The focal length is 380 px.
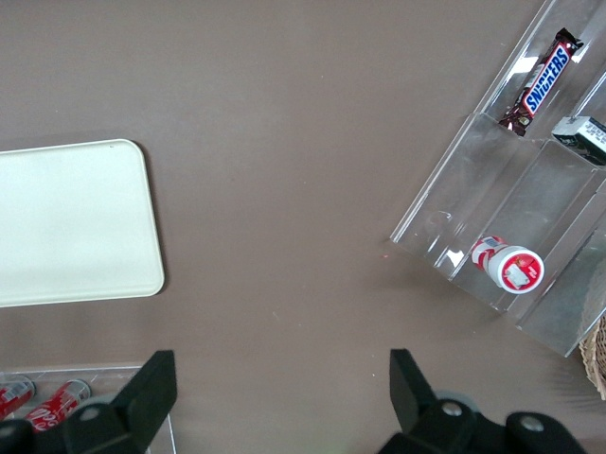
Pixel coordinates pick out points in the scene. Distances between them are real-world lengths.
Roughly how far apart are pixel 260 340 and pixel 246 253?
15.7 centimetres

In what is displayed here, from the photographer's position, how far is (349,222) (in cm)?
59.8

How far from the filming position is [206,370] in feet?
2.18

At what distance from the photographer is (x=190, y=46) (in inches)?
22.26

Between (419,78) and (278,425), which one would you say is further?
(278,425)

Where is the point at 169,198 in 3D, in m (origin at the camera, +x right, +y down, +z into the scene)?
(-0.226, -0.042, 0.608)

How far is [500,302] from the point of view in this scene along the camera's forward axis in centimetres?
58.9

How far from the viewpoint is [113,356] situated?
67.3 centimetres

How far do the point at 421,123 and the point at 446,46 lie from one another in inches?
4.32

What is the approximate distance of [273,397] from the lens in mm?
665

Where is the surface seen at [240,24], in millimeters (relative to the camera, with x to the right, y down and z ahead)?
(-101, -295, 555)

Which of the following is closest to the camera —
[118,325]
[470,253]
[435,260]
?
[470,253]

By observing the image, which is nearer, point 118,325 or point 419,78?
point 419,78

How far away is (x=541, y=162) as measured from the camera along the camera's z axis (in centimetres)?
55.8

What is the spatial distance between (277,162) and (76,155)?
12.75 inches

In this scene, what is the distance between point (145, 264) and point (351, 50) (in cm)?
47.1

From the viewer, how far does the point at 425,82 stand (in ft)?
1.82

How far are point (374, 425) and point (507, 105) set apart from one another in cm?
56.3

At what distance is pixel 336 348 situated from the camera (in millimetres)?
639

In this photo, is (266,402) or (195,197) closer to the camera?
(195,197)

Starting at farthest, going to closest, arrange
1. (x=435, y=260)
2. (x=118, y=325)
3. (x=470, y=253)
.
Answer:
1. (x=118, y=325)
2. (x=435, y=260)
3. (x=470, y=253)

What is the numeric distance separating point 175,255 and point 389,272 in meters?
0.35

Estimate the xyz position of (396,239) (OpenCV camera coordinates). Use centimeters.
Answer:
(13.8, 2.5, 59.3)
